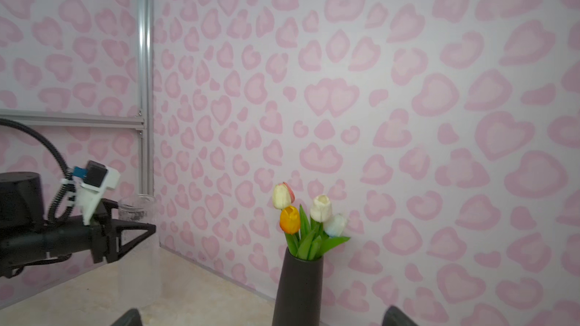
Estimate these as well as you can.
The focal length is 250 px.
Query: To crop the black vase out of the photo while keeping the green leaf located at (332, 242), which edge should you trim from: bottom or top?
Result: Bottom.
Query: Of the gripper's right or left sides in the wrist camera view, which one has the green leaf?
Result: Right.
Query: A caption banner slides in from one edge of the photo. From which edge, bottom or top, must it come to cover the black vase before the green leaf?
Result: Bottom.
Query: After a horizontal flip of this photo, the black vase would be on which side of the gripper: left or right?
Result: Left.
